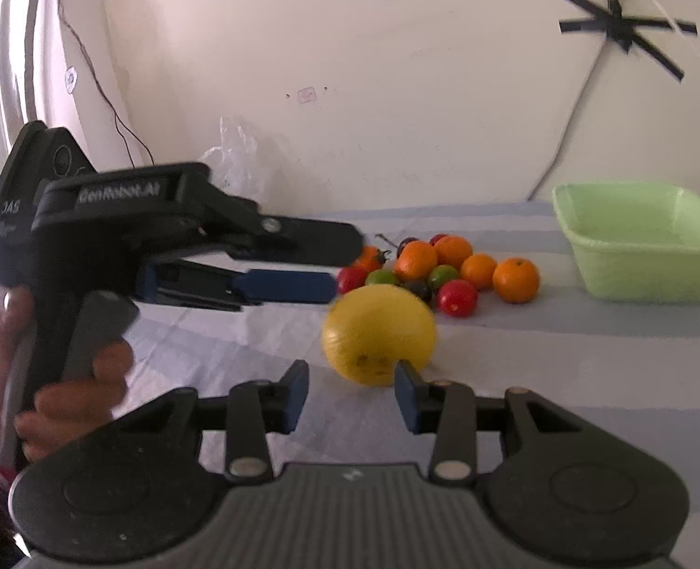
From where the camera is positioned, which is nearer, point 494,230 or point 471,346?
point 471,346

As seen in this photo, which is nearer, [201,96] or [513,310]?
[513,310]

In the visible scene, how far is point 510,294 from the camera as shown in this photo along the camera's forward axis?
0.794 ft

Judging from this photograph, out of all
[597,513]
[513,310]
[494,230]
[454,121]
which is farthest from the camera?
[454,121]

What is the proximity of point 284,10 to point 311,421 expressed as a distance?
61.0 cm

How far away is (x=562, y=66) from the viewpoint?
339mm

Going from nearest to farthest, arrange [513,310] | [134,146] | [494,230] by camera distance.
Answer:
[513,310] < [494,230] < [134,146]

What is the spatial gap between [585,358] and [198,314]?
0.376 m

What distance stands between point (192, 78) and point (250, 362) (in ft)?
2.125

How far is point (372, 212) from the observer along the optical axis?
1.796ft

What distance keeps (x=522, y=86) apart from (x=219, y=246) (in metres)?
0.469

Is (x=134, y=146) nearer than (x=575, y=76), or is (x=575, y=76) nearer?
(x=575, y=76)

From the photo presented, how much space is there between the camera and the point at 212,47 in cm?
53.3

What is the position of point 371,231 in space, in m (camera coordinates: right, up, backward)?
(0.029, 0.071, -0.460)

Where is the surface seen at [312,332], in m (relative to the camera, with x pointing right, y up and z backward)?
(-0.031, -0.040, -0.287)

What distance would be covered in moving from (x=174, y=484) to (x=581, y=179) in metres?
0.559

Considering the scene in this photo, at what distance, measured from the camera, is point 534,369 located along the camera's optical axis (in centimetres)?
18.6

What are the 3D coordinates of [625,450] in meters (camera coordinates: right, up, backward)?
(0.057, -0.035, -0.048)

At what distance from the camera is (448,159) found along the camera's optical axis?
49.7 centimetres

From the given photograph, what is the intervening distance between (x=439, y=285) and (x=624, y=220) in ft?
0.812

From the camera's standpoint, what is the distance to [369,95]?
19.24 inches

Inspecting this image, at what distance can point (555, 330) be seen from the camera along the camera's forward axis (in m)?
0.208

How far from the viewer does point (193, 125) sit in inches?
25.85
